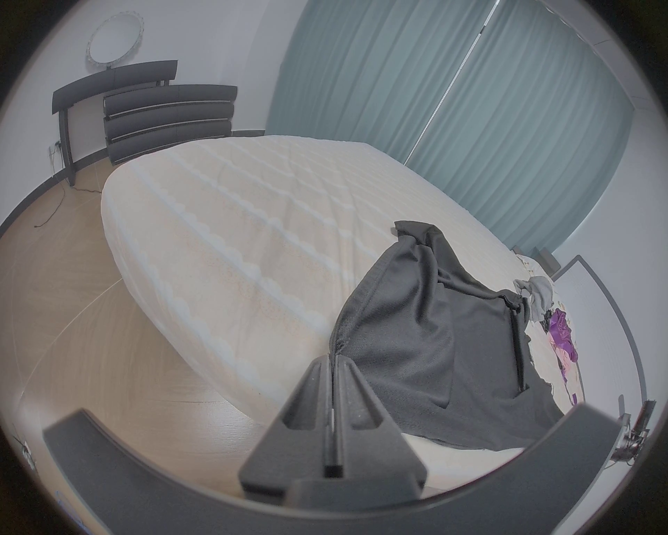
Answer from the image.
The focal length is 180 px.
- Estimate the camera's range to the spot at pixel column 453, row 312. I need it in meters. Number only.
= 0.247
- What's the distance from my viewpoint to the spot at pixel column 253, row 378? I need it in meters. Number only.
= 0.125
- What's the 3D distance the spot at pixel column 371, row 305 to the spot at pixel column 423, row 380? I need it in meters. Number only.
= 0.090
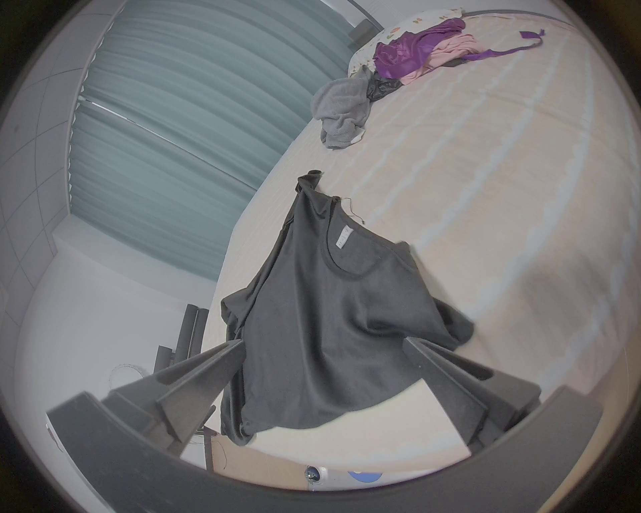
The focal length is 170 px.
- Estimate the camera's range to the spot at pixel column 284, row 122. I need it in meters. Number only.
= 1.193
- What's the distance from my viewpoint to the spot at pixel column 275, row 109? I need it in meters. Number only.
= 1.105
- What's the 3D distance the spot at pixel column 284, row 122 to the spot at pixel column 275, row 109? I need it in meters. Number only.
= 0.134
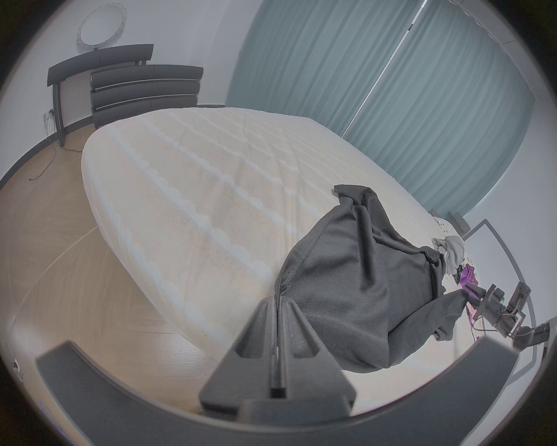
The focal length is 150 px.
- Estimate the camera's range to the spot at pixel column 184, row 313. I need it in meters. Number only.
= 0.107
- What's the distance from my viewpoint to the spot at pixel column 192, row 186? I need it in meters. Number only.
= 0.183
- What's the 3D distance the spot at pixel column 186, row 167 to the spot at pixel column 396, row 301? I need it in meters. Number only.
= 0.399
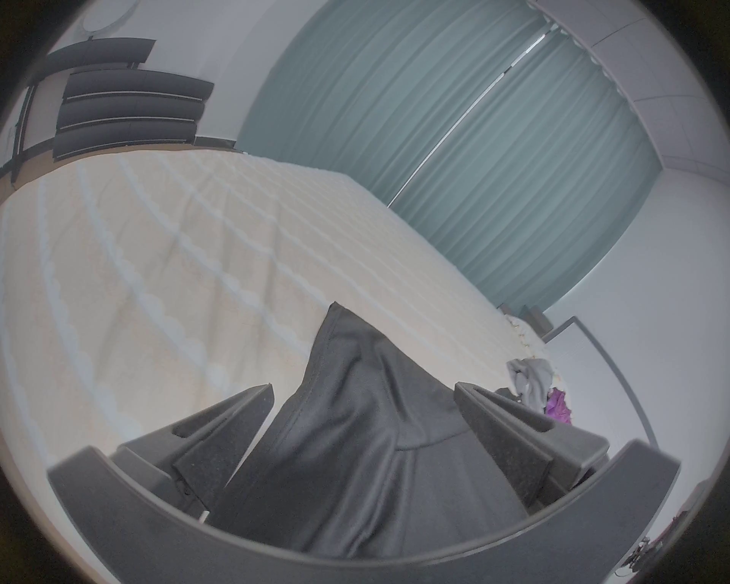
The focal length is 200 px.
- Estimate the camera's range to the spot at pixel column 262, row 289. I need it in meters. Number only.
= 0.204
- What's the distance from my viewpoint to the spot at pixel column 541, row 283? I need it in meters. Number only.
= 1.344
- What's the 3D distance the spot at pixel column 541, row 283 to the spot at pixel column 440, row 170? I need it in meters. Number only.
= 1.282
